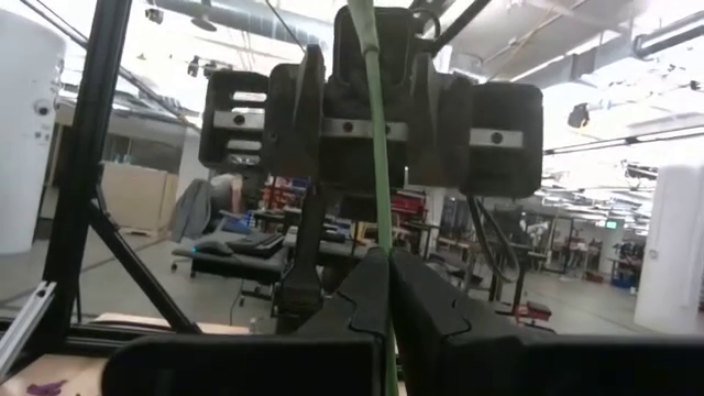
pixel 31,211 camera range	3.47 metres.
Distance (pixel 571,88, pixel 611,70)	0.47 metres.
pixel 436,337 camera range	0.06 metres.
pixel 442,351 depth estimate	0.06 metres.
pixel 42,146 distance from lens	3.45 metres.
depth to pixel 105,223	0.54 metres.
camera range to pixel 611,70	3.27 metres.
